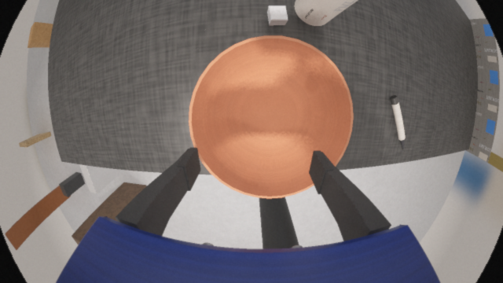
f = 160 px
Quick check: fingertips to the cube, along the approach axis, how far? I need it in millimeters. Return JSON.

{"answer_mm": 80}

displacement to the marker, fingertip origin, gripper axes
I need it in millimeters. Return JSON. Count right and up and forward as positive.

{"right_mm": 253, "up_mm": 27, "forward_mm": 85}

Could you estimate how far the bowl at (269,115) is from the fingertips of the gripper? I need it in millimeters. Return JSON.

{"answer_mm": 88}

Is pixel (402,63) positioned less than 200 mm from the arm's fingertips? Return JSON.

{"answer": false}

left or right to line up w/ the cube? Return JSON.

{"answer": "right"}

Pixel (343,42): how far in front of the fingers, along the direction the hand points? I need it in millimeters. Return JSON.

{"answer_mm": 104}

